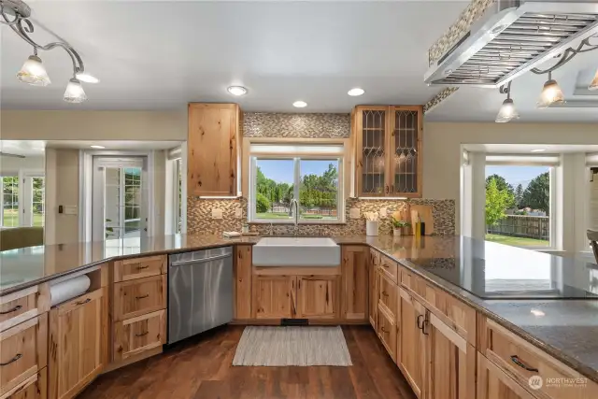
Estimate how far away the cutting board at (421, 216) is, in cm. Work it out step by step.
Edge pixels: (426, 205), (426, 235)
True size ≈ 35.3 cm
Size in the image = 235 - 205 = 30 px
Focal length ≈ 290 px
Distance from the camera = focal length × true size / size in the image = 290 × 35.3 / 30 = 341.2 cm
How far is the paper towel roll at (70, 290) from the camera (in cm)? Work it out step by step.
Edge pixels: (50, 296), (90, 280)
True size ≈ 25.5 cm
Size in the image = √((90 - 50)² + (296 - 280)²) = 43 px
Distance from the camera = focal length × true size / size in the image = 290 × 25.5 / 43 = 172.0 cm
